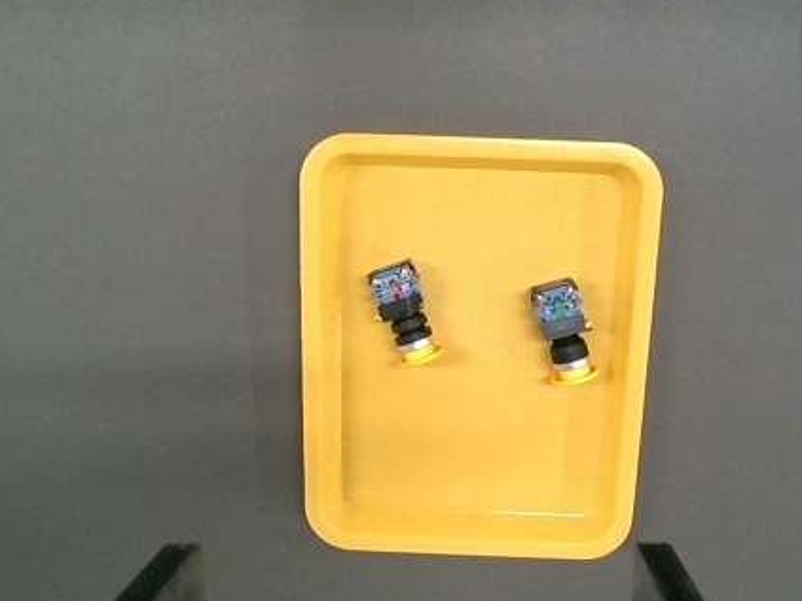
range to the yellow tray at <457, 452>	61 cm.
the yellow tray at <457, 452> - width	26 cm.
